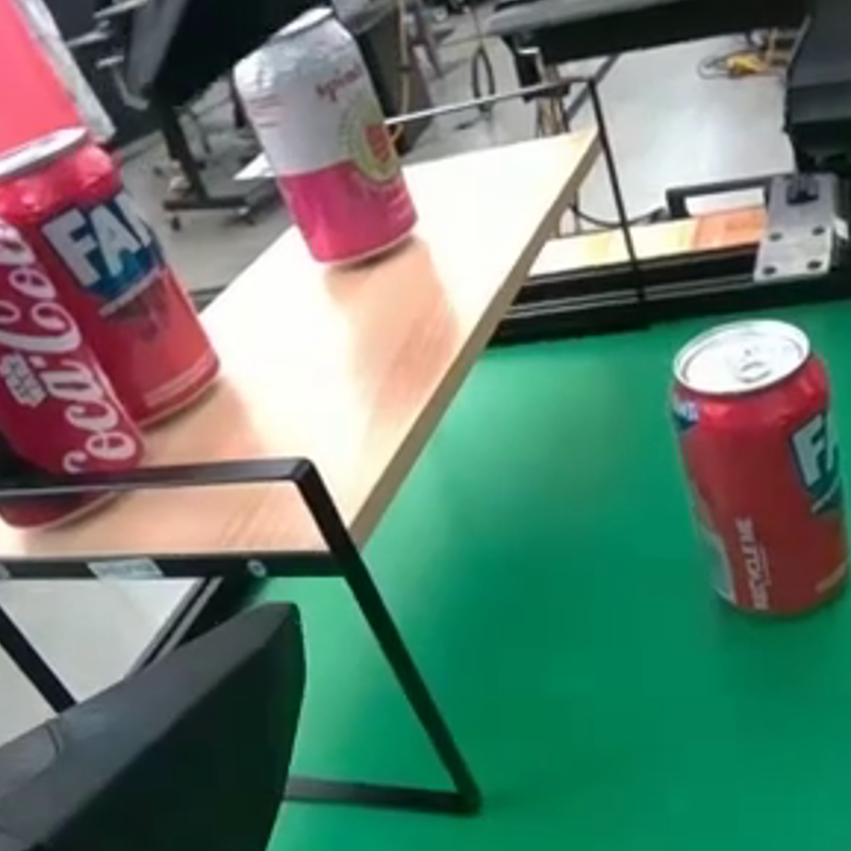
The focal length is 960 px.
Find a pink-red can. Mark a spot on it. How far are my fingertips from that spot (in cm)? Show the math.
Where the fingertips would meet: at (597, 647), depth ~ 11.0 cm
Pink-red can: at (301, 78), depth ~ 46.6 cm
Forward = object depth - fingertip depth = 46.6 - 11.0 = 35.6 cm
Right of the fingertips ~ -11.2 cm
Down from the fingertips ~ -21.6 cm
Distance = sqrt(forward**2 + right**2 + down**2) = sqrt(35.6**2 + (-11.2)**2 + (-21.6)**2) = 43.1 cm
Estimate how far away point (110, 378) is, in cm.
41.6
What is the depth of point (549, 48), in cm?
106.9
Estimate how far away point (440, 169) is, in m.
0.636
